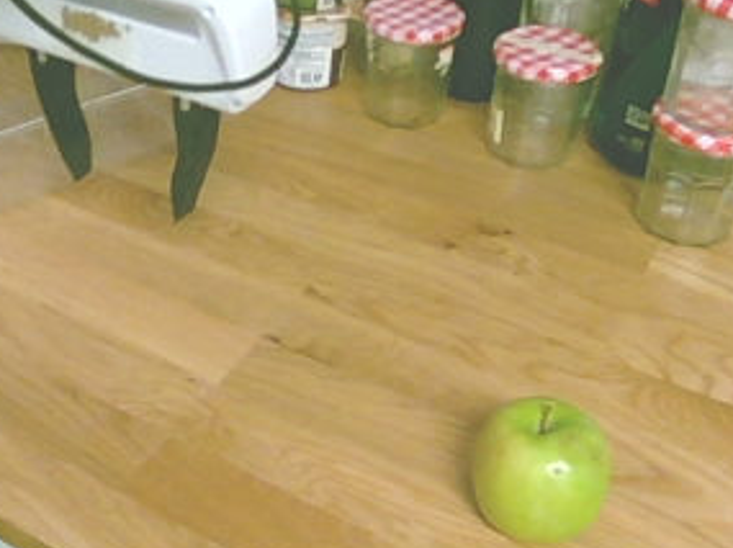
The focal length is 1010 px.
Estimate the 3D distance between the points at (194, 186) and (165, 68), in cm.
8.7
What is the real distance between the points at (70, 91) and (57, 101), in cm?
1.2
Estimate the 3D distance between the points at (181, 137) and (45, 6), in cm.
10.9
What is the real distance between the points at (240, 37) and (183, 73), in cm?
5.1
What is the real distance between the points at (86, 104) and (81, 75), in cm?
2.1
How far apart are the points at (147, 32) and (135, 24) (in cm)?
0.9
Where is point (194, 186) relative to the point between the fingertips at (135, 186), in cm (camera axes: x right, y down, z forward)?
4.1, 0.3, -3.7
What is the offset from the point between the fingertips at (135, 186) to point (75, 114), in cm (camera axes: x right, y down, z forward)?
-3.6, -4.5, -1.4
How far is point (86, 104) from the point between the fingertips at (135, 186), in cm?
6.1
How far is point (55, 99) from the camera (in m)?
0.638
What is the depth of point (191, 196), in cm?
62.7
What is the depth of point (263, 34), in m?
0.533
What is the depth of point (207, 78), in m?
0.549
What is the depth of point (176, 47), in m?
0.549
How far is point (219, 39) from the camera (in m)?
0.526
